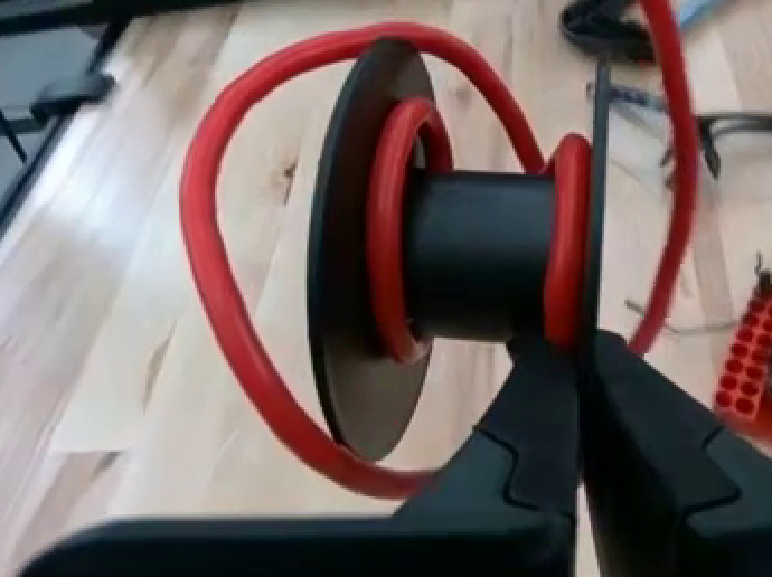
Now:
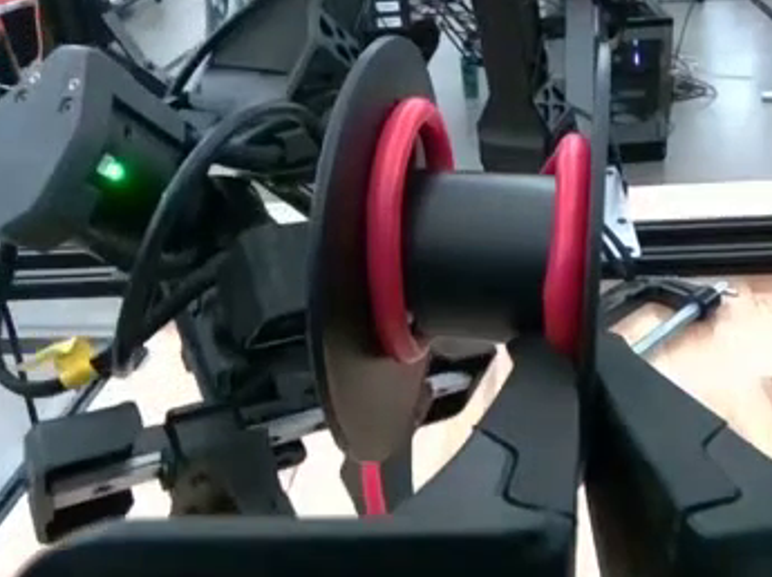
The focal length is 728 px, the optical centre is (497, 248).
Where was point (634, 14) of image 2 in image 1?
out of view
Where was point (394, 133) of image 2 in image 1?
moved
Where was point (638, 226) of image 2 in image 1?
out of view
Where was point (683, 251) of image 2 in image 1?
out of view
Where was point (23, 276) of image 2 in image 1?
out of view
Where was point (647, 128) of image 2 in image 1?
out of view
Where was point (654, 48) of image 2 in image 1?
out of view
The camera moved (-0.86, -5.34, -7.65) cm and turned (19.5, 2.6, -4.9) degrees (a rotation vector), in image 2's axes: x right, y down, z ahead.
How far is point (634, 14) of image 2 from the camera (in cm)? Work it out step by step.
In image 1: out of view, so can't triangulate
Estimated depth ≈ 249.7 cm
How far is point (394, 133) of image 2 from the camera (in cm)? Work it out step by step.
In image 1: it moved, so can't triangulate
Estimated depth ≈ 10.4 cm
